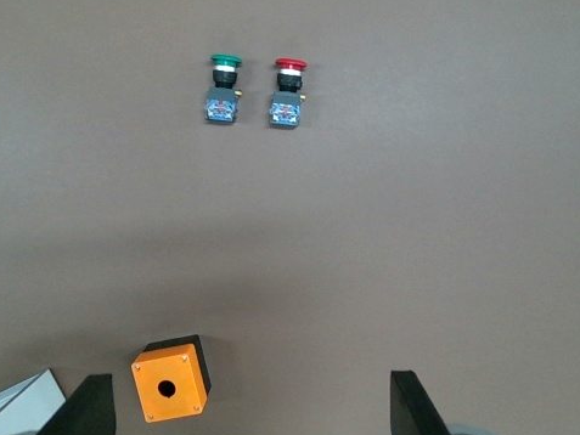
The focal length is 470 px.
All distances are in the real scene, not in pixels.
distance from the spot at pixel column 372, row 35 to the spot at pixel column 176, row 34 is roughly 24.0 cm
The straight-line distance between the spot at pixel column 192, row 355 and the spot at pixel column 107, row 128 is 30.6 cm.
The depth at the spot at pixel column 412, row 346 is 62.2 cm.
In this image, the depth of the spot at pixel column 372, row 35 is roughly 56.8 cm.
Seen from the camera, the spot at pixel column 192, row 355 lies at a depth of 58.4 cm.
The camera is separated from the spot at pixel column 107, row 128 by 59.2 cm.
